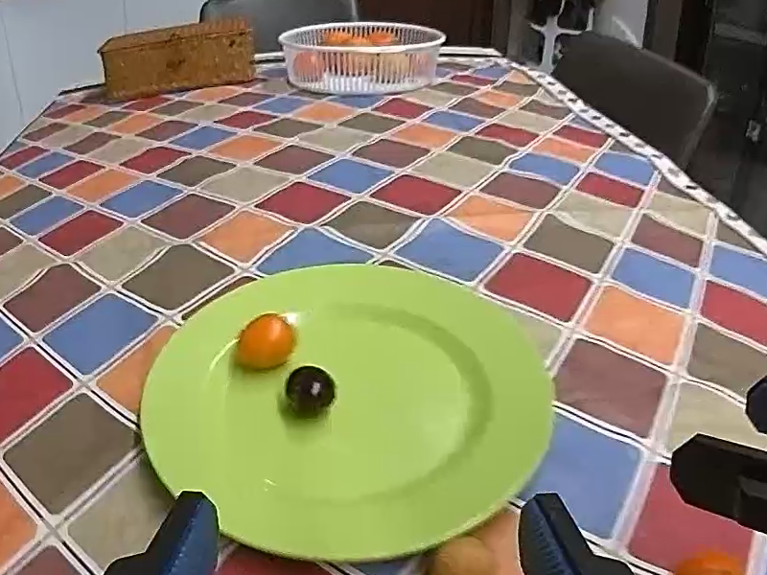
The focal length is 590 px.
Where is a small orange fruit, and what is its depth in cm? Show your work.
Position in the image: (266, 343)
Edge pixels: (237, 341), (295, 341)
Apparent size = 295 - 237 = 58 px
True size: about 3.4 cm
Distance = focal length * true size / apparent size = 590 * 3.4 / 58 = 34.6 cm
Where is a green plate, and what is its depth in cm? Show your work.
Position in the image: (435, 425)
Edge pixels: (141, 413), (551, 413)
Apparent size = 551 - 141 = 410 px
True size: about 21.4 cm
Distance = focal length * true size / apparent size = 590 * 21.4 / 410 = 30.8 cm
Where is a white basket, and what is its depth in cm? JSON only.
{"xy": [318, 66], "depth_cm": 79.5}
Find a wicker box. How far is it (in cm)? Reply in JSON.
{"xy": [207, 53], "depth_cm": 84.1}
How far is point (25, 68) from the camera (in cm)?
160.4
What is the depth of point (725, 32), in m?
1.415
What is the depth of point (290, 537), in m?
0.242
